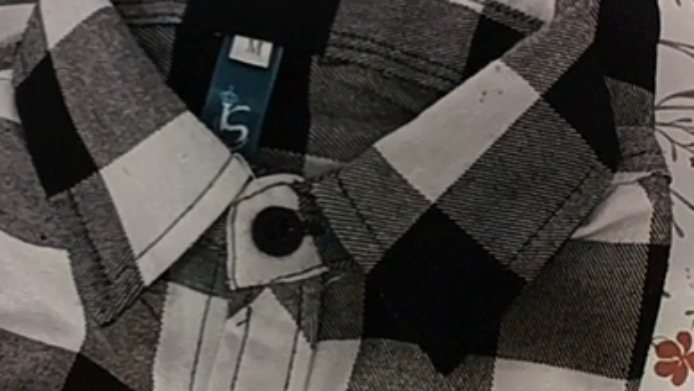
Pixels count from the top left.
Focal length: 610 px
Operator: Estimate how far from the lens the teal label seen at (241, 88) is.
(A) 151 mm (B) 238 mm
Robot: (A)
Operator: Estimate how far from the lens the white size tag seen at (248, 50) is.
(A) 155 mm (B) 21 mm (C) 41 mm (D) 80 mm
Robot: (A)
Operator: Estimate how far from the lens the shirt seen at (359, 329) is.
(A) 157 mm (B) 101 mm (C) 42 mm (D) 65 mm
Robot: (A)
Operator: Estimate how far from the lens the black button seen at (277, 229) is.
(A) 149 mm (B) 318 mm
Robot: (A)
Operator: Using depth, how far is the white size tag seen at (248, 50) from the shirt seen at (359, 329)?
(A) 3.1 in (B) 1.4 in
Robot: (A)
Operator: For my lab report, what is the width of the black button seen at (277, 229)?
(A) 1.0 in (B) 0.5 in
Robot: (B)
